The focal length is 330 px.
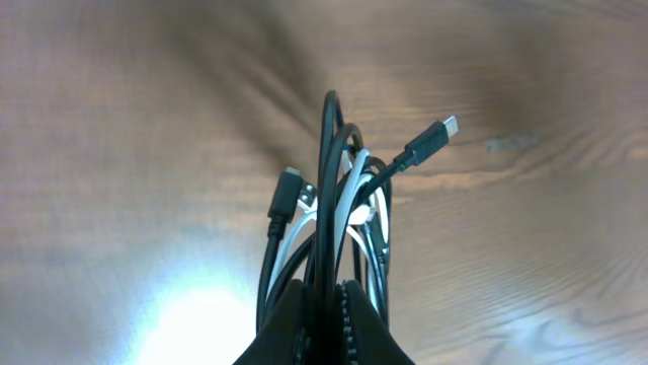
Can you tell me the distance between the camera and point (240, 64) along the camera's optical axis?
0.820 feet

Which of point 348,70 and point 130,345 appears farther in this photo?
point 348,70

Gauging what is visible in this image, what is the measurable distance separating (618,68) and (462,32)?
27.9cm

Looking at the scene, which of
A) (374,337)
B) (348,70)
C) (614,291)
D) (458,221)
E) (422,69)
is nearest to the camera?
(374,337)

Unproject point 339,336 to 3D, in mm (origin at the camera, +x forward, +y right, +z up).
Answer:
(79, 3, -37)

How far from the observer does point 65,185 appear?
0.211 m

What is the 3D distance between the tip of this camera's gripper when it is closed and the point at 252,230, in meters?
0.174

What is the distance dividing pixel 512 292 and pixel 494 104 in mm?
217

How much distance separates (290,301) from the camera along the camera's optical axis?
7.7 cm

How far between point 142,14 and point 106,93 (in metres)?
0.060

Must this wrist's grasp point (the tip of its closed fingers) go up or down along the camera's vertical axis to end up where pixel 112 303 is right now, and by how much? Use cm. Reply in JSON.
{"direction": "down", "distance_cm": 4.9}

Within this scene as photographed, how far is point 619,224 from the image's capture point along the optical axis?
46.0cm

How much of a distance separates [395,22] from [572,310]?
0.428 m

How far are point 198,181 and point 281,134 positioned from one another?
0.073 meters

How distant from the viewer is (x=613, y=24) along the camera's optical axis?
17.00 inches

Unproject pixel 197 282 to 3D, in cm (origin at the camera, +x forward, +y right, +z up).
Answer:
(24.6, -9.6, -7.4)

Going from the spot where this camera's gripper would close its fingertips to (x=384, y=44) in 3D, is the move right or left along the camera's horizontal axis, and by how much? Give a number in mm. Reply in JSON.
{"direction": "right", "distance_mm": 54}

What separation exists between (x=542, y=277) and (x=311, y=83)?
0.364 meters

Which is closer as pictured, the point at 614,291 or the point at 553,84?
the point at 553,84

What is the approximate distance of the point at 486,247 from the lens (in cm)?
36.1

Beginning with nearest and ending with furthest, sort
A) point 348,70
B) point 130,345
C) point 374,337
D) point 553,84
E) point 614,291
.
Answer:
point 374,337
point 130,345
point 348,70
point 553,84
point 614,291

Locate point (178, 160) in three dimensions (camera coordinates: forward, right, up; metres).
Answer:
(0.236, -0.106, 0.016)

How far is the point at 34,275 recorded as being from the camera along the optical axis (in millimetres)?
207

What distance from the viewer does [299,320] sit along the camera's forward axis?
0.231ft

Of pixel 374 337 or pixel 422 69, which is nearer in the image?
pixel 374 337

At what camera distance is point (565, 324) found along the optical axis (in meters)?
0.423

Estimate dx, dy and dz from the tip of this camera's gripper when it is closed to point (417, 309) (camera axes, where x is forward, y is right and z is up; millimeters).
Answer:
(233, 92, -93)
